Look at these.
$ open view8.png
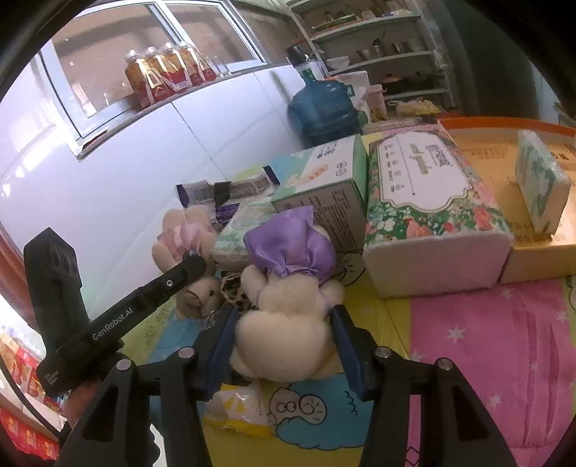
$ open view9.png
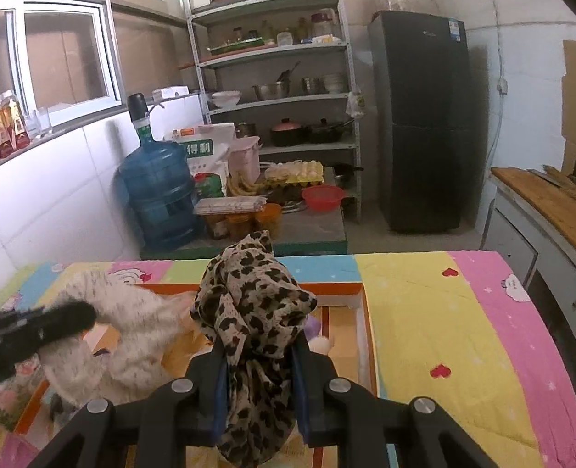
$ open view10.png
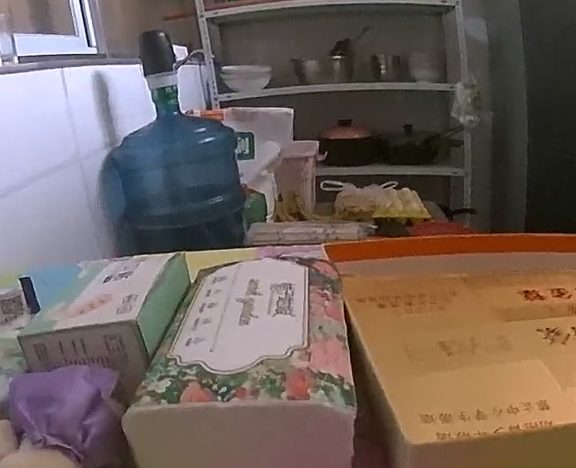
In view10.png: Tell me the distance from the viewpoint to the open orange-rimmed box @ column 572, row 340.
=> Along the camera's viewing axis, the open orange-rimmed box @ column 572, row 340 is 28.3 cm out.
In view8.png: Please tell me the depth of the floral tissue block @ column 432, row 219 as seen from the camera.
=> Seen from the camera, the floral tissue block @ column 432, row 219 lies at a depth of 8.8 cm.
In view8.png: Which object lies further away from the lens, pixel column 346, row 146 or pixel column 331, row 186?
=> For pixel column 346, row 146 versus pixel column 331, row 186, the deeper object is pixel column 346, row 146.
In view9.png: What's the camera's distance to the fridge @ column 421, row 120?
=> Relative to the camera, the fridge @ column 421, row 120 sits at a depth of 148.1 cm.
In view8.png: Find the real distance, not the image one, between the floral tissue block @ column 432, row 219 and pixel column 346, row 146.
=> The distance from the floral tissue block @ column 432, row 219 to pixel column 346, row 146 is 10.1 cm.
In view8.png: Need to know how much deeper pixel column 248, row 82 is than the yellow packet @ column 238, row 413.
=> Relative to the yellow packet @ column 238, row 413, pixel column 248, row 82 is further back by 50.9 cm.
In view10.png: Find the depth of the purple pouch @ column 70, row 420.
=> Looking through the camera, the purple pouch @ column 70, row 420 is about 17.5 cm away.
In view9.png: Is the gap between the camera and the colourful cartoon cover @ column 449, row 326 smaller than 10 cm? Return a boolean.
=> False
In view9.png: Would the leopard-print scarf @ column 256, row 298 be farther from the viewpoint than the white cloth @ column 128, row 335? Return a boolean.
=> False
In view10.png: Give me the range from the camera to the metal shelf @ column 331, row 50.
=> The metal shelf @ column 331, row 50 sits 219.3 cm from the camera.
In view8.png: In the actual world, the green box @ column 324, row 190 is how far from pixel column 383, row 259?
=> As the crow flies, the green box @ column 324, row 190 to pixel column 383, row 259 is 6.1 cm.
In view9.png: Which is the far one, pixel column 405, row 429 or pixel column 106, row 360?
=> In terms of distance to the camera, between pixel column 405, row 429 and pixel column 106, row 360 the larger belongs to pixel column 106, row 360.
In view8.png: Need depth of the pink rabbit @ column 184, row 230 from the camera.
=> In camera coordinates, the pink rabbit @ column 184, row 230 has a depth of 19.0 cm.
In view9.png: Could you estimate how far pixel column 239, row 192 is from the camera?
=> From where the picture was taken, pixel column 239, row 192 is about 131.7 cm away.
